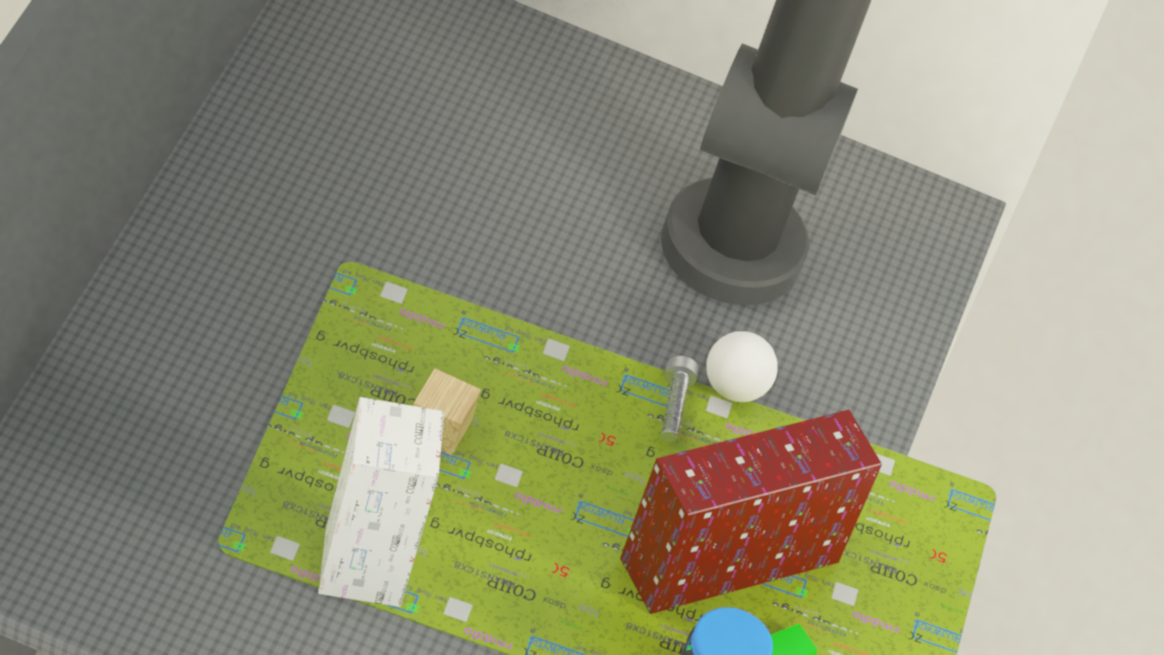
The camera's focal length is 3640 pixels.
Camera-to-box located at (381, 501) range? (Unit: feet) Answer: 10.2
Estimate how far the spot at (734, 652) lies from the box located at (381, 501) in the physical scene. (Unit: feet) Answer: 1.1
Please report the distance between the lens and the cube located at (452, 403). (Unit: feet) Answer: 10.9
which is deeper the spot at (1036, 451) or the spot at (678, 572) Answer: spot at (1036, 451)
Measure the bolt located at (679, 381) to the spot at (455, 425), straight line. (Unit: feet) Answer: 0.8
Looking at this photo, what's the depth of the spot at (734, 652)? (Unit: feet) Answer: 10.3
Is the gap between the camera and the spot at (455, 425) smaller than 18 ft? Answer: Yes
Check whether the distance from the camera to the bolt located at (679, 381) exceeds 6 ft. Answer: Yes
